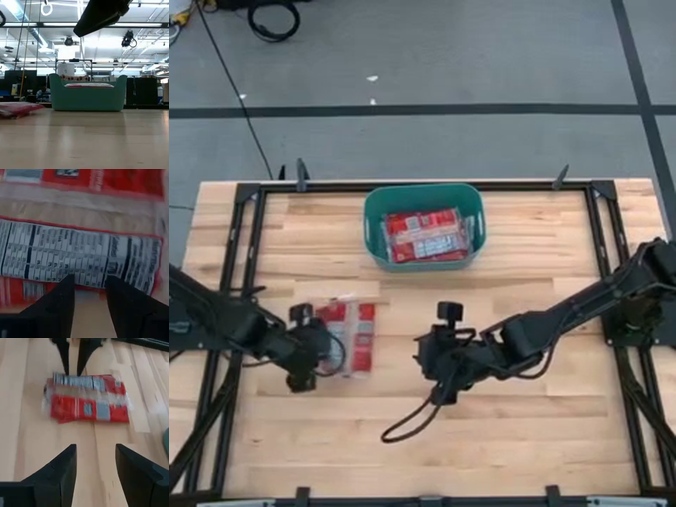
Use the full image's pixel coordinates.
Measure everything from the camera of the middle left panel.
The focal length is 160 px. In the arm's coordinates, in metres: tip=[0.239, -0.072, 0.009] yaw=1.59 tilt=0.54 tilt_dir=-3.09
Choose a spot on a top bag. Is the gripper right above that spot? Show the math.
Top bag: at (71, 258)
Where the gripper would land: (92, 283)
Gap right in the image ≈ -0.014 m
Gap up in the image ≈ 0.017 m
Image right, in the arm's axes = (cos(yaw), sin(yaw)) = (cos(1.59), sin(1.59)) = (-0.019, 1.000)
Image up, in the arm's axes = (-sin(yaw), cos(yaw)) = (-1.000, -0.019)
Move = gap right × image right + gap up × image up = -0.014 × (-0.019, 1.000) + 0.017 × (-1.000, -0.019) = (-0.017, -0.014) m
Target = tip + move = (0.239, -0.072) + (-0.017, -0.014) = (0.222, -0.086) m
Distance to move = √((-0.017)² + (-0.014)²) = 0.022 m
Lined up (within 0.02 m)? 0.022 ≥ 0.02, so no
